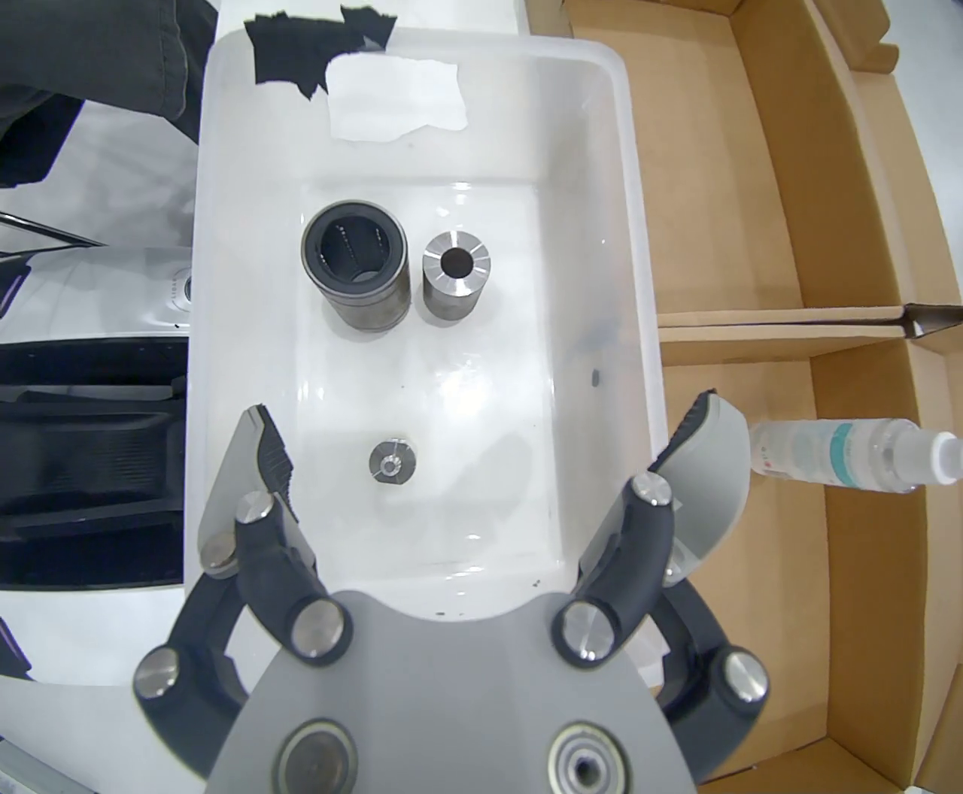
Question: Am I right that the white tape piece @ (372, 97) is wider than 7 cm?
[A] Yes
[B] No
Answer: B

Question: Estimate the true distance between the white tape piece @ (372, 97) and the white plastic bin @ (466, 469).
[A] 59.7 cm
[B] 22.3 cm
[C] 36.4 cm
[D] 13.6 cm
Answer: B

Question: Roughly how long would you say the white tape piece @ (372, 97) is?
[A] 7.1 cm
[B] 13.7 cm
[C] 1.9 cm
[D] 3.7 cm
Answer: A

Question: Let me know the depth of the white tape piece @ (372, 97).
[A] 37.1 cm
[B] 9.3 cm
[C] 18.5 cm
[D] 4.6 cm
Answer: C

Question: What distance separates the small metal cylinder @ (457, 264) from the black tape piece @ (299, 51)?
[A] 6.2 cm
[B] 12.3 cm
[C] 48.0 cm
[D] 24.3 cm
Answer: B

